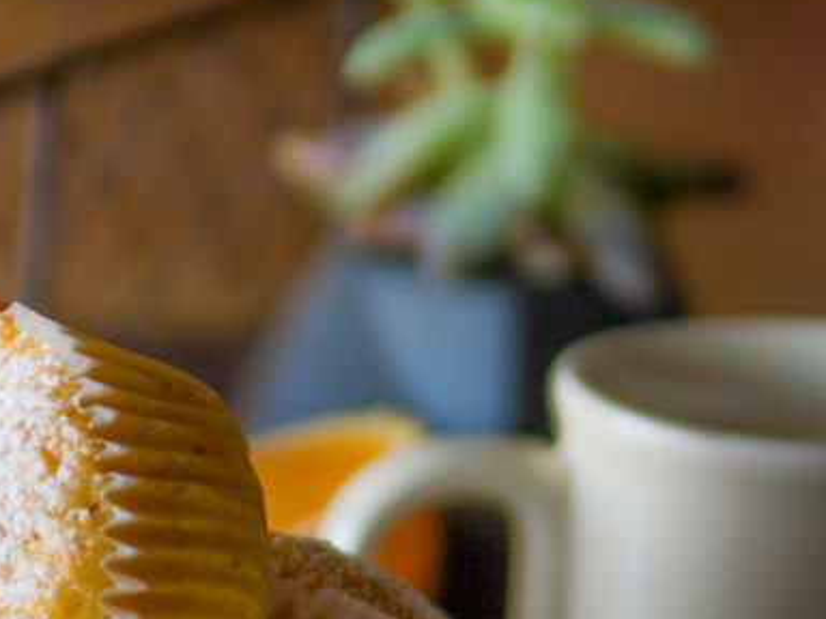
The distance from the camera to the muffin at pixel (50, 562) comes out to 49 cm.
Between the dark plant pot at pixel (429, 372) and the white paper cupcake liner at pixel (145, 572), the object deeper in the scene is the dark plant pot.
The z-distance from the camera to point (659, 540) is 63 cm.
